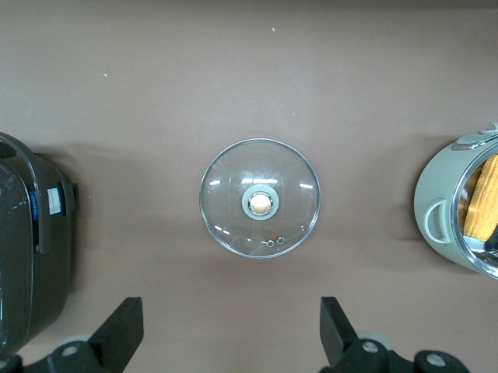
> Where is the lid at pixel (260, 188) left-right relative to the gripper fingers, and how far?
2.6 centimeters right
> What forward distance along the tool axis separates the fingertips from the lid at pixel (260, 188)?
41.4 centimeters
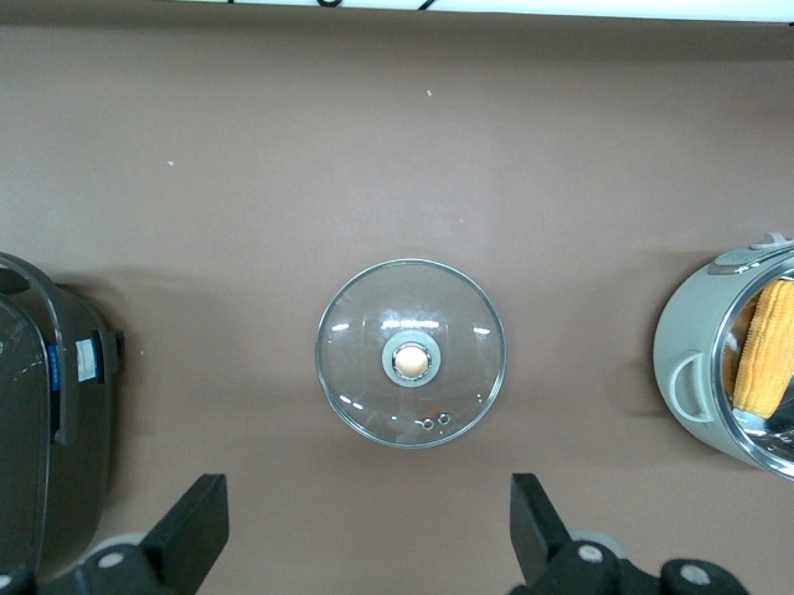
> Where is the lid at pixel (412, 350) left-right relative to the gripper fingers, and how far?
2.3 centimeters right
> What forward distance along the tool axis separates the fingertips from the lid at pixel (412, 350)?
39.6 centimeters
